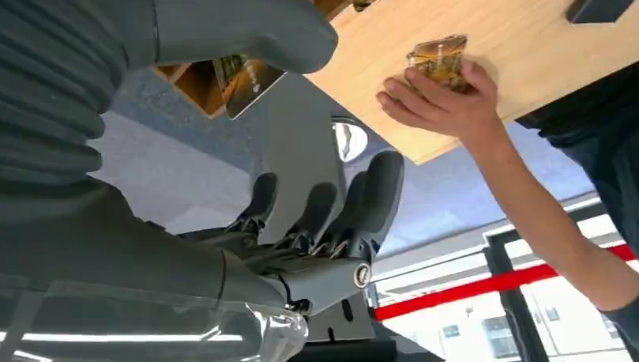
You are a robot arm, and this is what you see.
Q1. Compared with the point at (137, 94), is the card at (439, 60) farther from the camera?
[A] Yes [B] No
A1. B

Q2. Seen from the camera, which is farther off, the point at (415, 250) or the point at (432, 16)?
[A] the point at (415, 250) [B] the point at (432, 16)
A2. A

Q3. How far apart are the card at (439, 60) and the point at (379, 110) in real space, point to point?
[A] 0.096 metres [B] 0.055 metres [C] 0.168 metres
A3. A

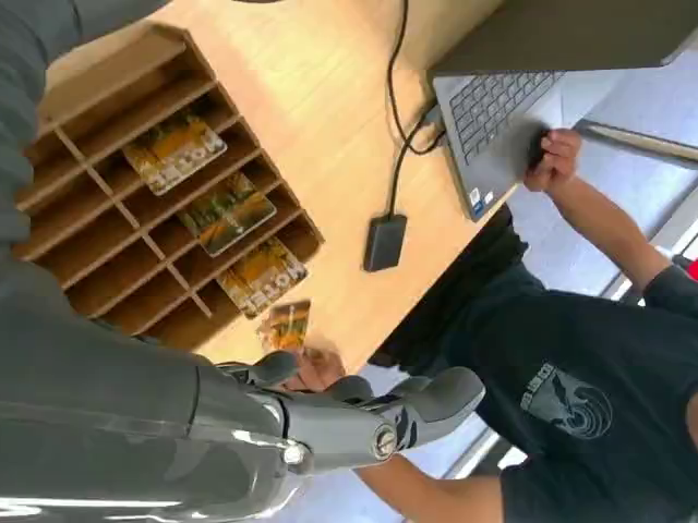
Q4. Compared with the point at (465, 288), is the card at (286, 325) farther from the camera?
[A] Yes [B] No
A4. B

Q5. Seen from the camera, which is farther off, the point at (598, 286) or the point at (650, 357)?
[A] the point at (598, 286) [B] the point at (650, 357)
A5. A

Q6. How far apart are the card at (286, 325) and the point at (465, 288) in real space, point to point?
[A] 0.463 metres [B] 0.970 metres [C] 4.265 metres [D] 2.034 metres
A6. A

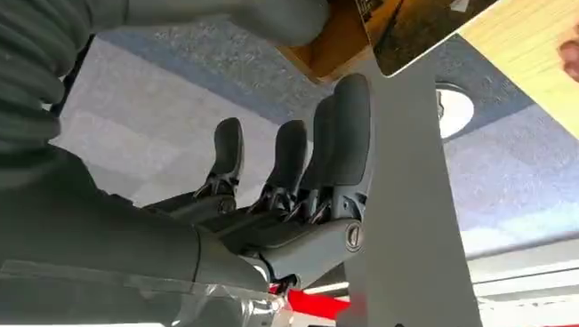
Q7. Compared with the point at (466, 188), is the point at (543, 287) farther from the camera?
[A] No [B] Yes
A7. B

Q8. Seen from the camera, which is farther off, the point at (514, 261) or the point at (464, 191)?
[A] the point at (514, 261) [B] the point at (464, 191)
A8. A

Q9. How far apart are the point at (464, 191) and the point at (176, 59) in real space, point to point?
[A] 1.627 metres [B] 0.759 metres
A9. A

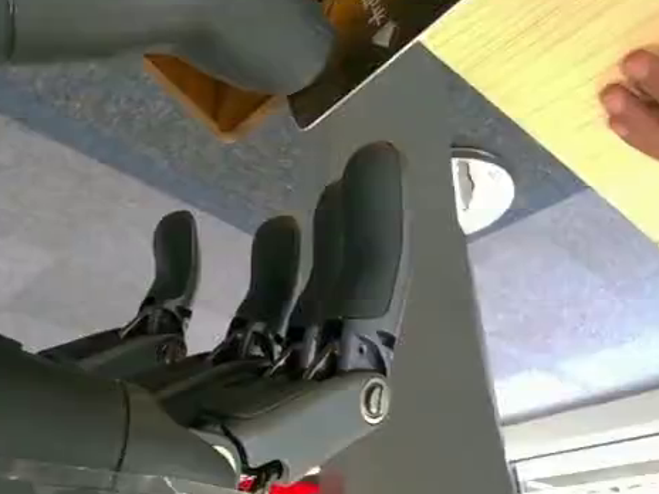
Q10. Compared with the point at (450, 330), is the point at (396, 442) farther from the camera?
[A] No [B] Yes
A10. A

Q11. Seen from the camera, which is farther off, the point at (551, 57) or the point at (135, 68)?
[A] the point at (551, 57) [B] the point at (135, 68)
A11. B

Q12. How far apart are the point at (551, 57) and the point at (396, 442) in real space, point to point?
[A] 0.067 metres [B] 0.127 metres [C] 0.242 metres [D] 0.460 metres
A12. D

